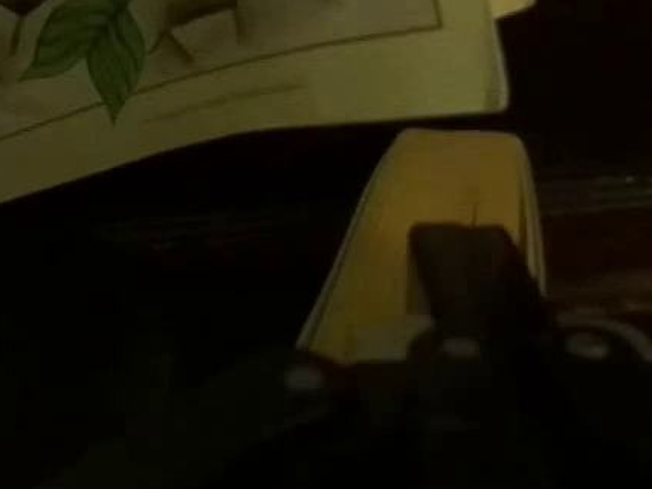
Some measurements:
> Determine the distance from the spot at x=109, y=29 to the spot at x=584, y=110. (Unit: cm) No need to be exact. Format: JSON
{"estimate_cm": 11}
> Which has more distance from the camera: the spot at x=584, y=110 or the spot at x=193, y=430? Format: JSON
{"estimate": "spot at x=584, y=110"}
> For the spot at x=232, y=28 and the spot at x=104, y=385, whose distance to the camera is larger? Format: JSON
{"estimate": "spot at x=104, y=385"}
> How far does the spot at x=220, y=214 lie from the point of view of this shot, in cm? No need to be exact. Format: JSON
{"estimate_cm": 27}
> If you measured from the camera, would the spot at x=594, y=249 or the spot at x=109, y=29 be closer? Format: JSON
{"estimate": "spot at x=109, y=29"}
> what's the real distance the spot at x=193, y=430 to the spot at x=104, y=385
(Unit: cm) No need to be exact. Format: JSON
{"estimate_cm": 14}
